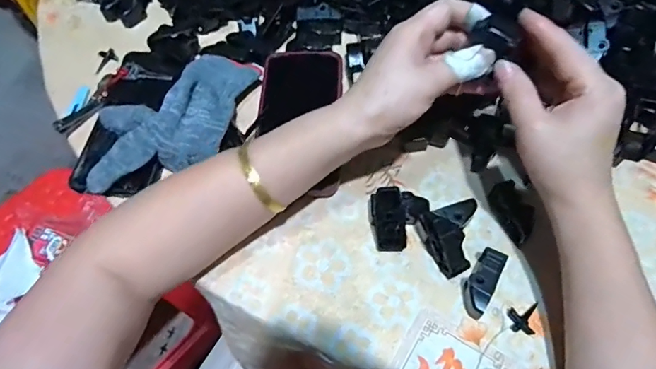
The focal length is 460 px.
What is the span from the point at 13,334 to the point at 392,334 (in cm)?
24.3

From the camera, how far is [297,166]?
316 millimetres

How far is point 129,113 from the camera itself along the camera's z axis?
41.2 centimetres

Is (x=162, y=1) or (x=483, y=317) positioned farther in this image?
(x=162, y=1)

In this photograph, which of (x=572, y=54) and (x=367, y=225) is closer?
(x=572, y=54)

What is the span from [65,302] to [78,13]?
38.4 cm

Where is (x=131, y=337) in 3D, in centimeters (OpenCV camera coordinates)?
(-13.2, 10.3, 30.6)

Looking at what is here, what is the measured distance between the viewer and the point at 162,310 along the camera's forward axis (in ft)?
3.832

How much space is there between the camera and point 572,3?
0.423 metres

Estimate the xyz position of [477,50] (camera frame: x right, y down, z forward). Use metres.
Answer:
(0.100, -0.090, 0.307)

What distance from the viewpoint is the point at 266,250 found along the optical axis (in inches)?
14.67

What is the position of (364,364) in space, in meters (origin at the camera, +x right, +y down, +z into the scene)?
(0.026, 0.130, 0.329)

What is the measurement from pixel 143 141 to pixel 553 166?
1.045 feet

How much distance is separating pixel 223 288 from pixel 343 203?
0.120 m

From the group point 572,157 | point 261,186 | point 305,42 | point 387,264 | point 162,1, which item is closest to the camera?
point 572,157

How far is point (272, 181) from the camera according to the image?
318 mm

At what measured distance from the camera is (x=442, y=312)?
341 millimetres

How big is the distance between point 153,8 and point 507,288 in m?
0.476

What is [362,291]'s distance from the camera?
0.353 metres

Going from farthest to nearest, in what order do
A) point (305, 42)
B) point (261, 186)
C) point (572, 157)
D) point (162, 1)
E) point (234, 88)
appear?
point (162, 1) → point (305, 42) → point (234, 88) → point (261, 186) → point (572, 157)

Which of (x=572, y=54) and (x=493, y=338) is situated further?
(x=493, y=338)

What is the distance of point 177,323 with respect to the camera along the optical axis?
1156mm

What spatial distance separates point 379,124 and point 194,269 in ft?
0.554
